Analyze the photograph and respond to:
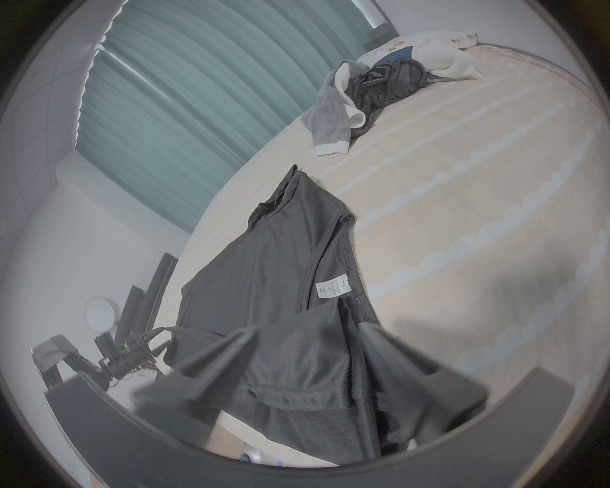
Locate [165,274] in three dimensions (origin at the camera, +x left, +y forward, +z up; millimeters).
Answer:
(1921, 1828, -423)

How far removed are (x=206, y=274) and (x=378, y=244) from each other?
440 millimetres

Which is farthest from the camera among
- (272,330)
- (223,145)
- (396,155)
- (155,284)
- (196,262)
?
(155,284)

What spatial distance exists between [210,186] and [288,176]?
1838 millimetres

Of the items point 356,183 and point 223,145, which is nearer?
point 356,183

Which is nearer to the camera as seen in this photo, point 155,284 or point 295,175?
point 295,175

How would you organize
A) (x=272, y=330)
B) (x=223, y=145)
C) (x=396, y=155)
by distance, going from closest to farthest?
(x=272, y=330)
(x=396, y=155)
(x=223, y=145)

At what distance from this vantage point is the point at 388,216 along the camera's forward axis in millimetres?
159

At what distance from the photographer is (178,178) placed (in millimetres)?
1588

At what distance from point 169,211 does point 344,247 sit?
8.913 feet

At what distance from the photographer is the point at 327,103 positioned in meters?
0.261

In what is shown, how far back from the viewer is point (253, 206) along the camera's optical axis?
456 millimetres

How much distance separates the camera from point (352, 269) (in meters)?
0.153

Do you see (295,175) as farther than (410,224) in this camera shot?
Yes

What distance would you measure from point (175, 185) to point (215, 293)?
2105mm

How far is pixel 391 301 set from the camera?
0.387ft

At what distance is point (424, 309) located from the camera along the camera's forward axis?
99mm

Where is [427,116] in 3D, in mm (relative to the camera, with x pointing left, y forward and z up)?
(-203, 188, 210)

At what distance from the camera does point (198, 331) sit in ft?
0.950

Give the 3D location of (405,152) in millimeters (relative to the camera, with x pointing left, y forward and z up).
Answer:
(-138, 186, 126)

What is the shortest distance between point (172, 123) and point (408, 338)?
6.986 feet

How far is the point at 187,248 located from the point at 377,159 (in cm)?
124.5

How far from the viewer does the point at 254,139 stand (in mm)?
1383
